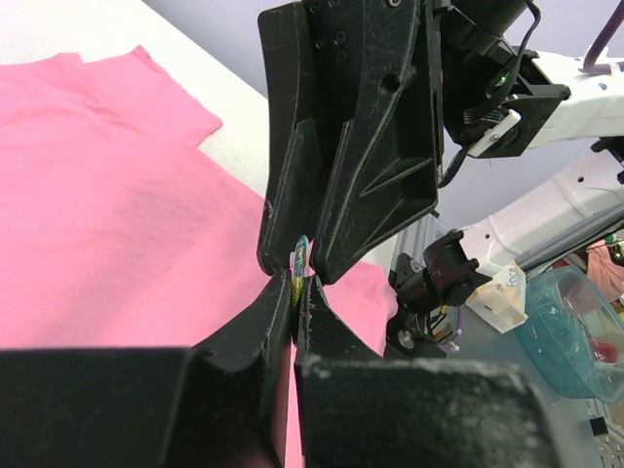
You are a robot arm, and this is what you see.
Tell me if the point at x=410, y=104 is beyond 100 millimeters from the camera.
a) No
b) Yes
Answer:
b
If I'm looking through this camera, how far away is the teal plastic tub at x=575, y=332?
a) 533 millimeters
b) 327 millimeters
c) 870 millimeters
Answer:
c
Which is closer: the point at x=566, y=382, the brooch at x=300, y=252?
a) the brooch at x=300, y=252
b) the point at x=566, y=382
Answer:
a
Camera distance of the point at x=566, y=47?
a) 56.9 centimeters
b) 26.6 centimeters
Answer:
a
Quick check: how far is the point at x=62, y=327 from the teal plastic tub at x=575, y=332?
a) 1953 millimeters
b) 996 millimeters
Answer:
b
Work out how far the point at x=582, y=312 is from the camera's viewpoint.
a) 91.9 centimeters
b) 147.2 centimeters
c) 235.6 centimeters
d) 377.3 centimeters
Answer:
a
